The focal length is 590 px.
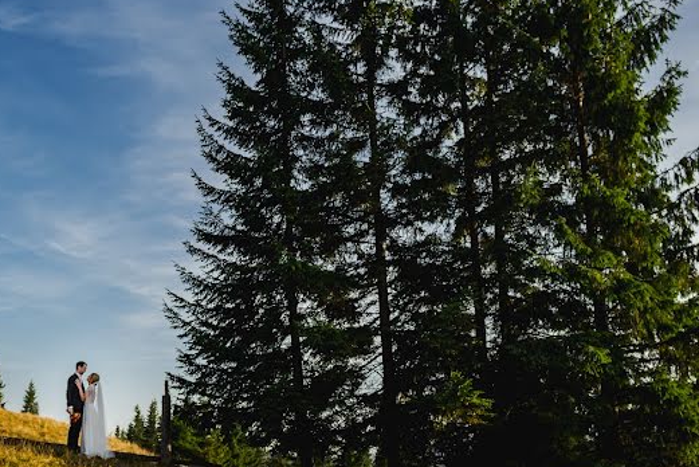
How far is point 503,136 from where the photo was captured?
51.2 feet

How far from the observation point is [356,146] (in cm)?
1681

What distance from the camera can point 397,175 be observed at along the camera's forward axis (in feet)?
53.5

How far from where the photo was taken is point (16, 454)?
12.8 m

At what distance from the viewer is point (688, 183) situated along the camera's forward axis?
1422cm

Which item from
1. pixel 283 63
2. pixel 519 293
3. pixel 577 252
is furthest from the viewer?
pixel 283 63

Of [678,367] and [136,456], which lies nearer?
[678,367]

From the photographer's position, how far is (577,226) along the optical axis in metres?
14.2

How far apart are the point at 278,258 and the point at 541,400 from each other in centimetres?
731

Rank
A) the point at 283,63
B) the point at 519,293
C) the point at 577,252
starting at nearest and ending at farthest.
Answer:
the point at 577,252, the point at 519,293, the point at 283,63

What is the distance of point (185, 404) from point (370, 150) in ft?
28.9

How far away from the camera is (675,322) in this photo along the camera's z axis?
515 inches

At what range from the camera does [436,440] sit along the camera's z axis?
14.5 metres

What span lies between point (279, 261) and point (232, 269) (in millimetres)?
2070

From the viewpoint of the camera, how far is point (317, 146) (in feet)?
57.7

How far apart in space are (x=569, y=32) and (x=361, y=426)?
11.3 meters

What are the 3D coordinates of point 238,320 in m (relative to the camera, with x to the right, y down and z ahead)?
(-3.22, 2.48, 16.84)

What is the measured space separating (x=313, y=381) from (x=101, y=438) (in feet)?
19.1

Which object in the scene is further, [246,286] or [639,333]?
[246,286]

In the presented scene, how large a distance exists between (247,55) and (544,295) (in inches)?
433

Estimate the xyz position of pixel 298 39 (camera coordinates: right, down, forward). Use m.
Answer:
(-1.61, -6.03, 18.40)

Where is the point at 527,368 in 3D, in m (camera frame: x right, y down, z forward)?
(3.99, 3.03, 13.59)
